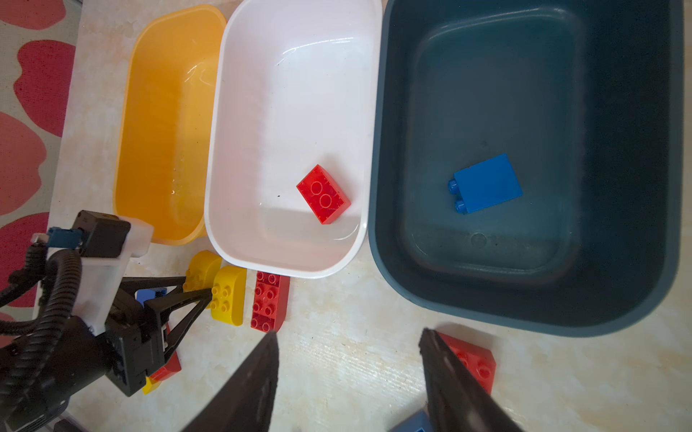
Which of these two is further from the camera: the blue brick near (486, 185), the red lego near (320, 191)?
red lego
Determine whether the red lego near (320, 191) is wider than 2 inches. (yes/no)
No
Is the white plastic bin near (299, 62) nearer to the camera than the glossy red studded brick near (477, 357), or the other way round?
glossy red studded brick
